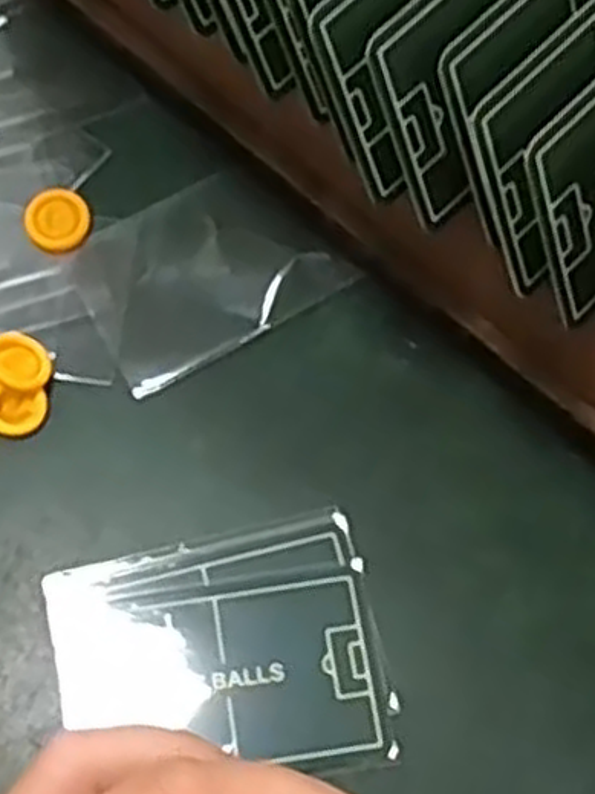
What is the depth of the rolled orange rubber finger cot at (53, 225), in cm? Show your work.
Edges: (22, 221), (91, 221)
Real size: about 2.2 cm
Apparent size = 91 - 22 = 69 px
Focal length: about 1060 px
Distance = focal length * real size / apparent size = 1060 * 2.2 / 69 = 33.8 cm
